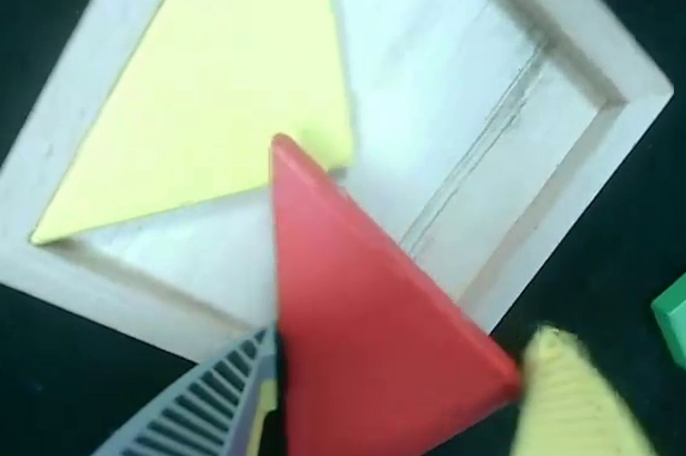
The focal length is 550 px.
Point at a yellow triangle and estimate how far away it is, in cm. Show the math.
Location: (236, 64)
Endpoints: (155, 17), (202, 200)
Span in pixels = sqrt((202 - 155)^2 + (200 - 17)^2) = 189 px
True span ≈ 3.6 cm
Distance from the camera = focal length * true span / span in pixels = 550 * 3.6 / 189 = 10.5 cm
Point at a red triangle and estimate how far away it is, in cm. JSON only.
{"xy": [393, 371], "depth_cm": 11.9}
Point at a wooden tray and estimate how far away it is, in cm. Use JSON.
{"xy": [502, 91], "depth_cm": 13.5}
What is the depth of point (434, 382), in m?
0.116
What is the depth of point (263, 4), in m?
0.108
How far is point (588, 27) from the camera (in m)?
0.134
